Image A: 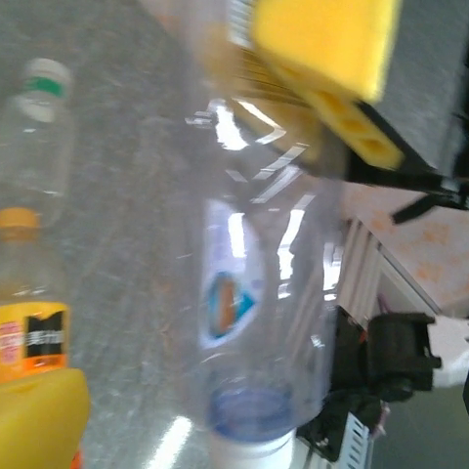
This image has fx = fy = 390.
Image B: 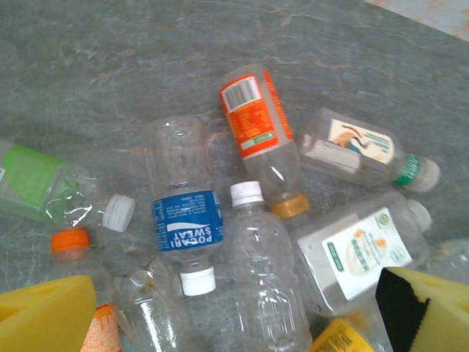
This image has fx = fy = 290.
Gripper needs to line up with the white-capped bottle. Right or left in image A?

left

